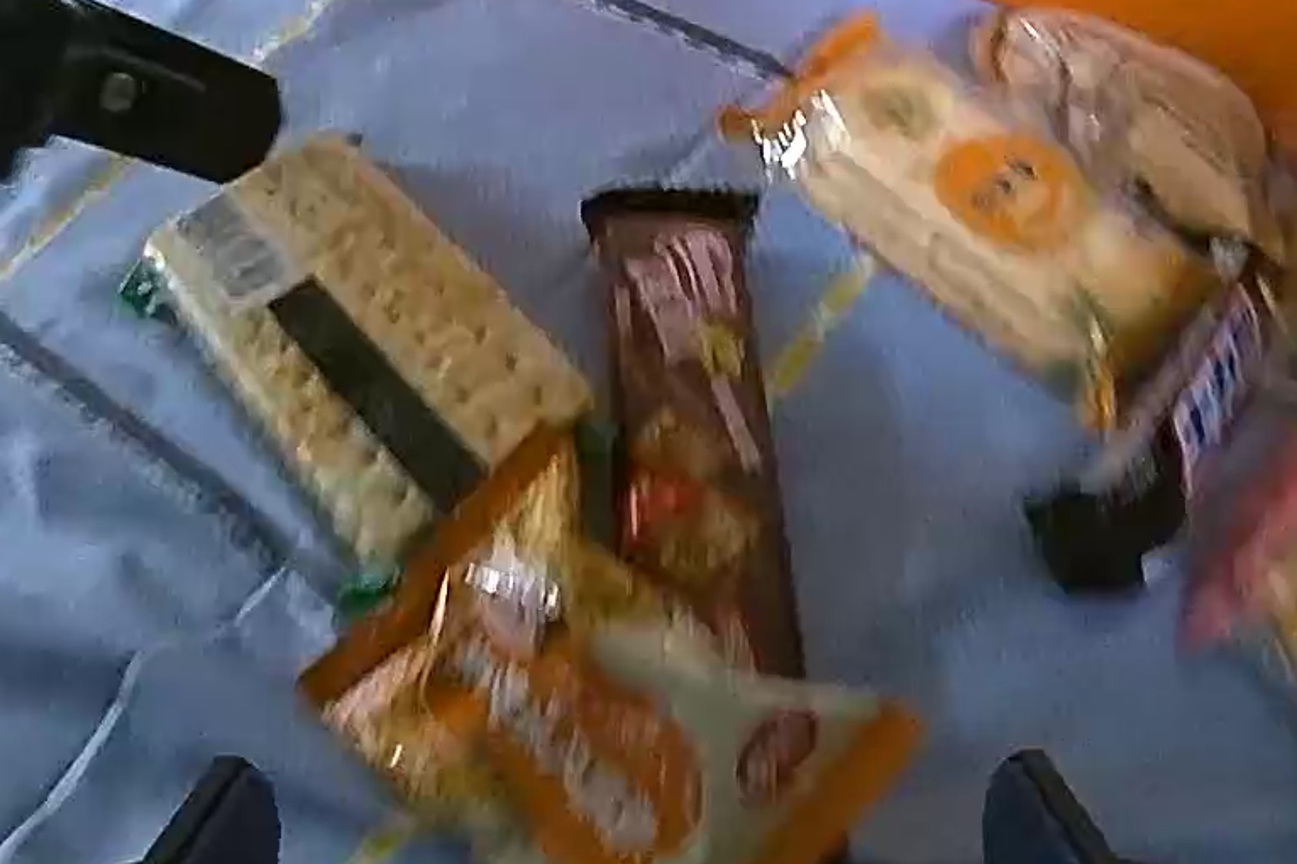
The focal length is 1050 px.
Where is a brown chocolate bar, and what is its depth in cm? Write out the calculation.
Position in the image: (691, 404)
Endpoints: (614, 441), (771, 425)
Apparent span = sqrt((771 - 614)^2 + (441 - 425)^2) = 158 px
True span ≈ 2.7 cm
Depth = focal length * true span / apparent span = 1050 * 2.7 / 158 = 17.9 cm
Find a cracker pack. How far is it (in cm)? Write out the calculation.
Position in the image: (378, 336)
Endpoints: (251, 417), (466, 252)
Apparent span = sqrt((466 - 251)^2 + (417 - 252)^2) = 271 px
True span ≈ 4.7 cm
Depth = focal length * true span / apparent span = 1050 * 4.7 / 271 = 18.2 cm
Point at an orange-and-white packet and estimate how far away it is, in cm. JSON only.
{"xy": [615, 776], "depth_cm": 14.1}
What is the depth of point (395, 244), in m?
0.181
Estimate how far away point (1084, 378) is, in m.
0.186
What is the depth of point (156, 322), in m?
0.198
